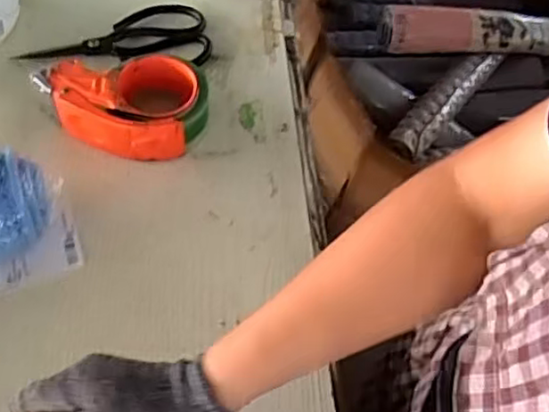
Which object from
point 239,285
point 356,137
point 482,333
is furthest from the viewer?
point 356,137

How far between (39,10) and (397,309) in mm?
543

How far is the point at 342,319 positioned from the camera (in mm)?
430

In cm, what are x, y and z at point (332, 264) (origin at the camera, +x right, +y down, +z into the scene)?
(3.7, 3.7, 43.3)

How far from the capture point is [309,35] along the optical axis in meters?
1.18

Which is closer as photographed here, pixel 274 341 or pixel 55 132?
pixel 274 341

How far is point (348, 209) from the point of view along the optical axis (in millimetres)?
1161

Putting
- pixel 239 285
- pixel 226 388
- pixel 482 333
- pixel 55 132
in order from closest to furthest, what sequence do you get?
pixel 482 333 → pixel 226 388 → pixel 239 285 → pixel 55 132

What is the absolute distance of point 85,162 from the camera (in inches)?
25.24

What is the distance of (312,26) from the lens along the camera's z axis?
1.16 meters

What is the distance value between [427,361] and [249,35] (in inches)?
15.64

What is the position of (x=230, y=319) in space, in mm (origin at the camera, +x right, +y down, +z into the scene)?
(-37, 95, 575)

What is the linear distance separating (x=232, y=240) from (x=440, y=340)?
0.20m

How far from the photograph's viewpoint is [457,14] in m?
1.14

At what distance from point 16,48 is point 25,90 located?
59 mm

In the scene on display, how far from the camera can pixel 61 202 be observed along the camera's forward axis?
616 mm

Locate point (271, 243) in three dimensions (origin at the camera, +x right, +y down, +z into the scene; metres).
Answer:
(-0.003, 0.033, 0.620)

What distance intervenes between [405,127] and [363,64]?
15.7 centimetres

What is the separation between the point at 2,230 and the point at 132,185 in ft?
0.43

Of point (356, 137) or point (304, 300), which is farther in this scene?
point (356, 137)

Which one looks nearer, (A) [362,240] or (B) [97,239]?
(A) [362,240]

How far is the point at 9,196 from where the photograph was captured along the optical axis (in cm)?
53.6

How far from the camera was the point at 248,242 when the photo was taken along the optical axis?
620mm
